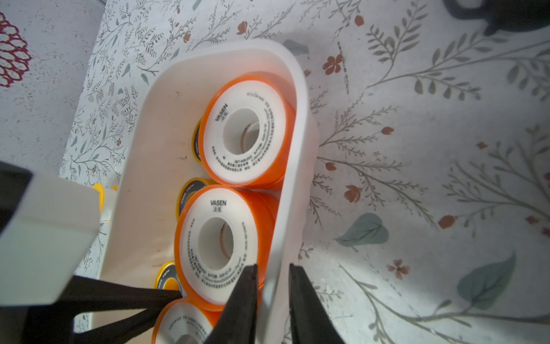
Which is further off, the surface at <106, 256> or the surface at <322, 254>? the surface at <106, 256>
Measure the surface at <147, 230> to the surface at <106, 256>, straight line. approx. 34 millimeters
Please tell me the depth of the surface at <151, 262> as seen from the camera. approx. 193 millimeters
How far does the surface at <386, 265> lie from the point of view of this shot? approx. 122 millimeters
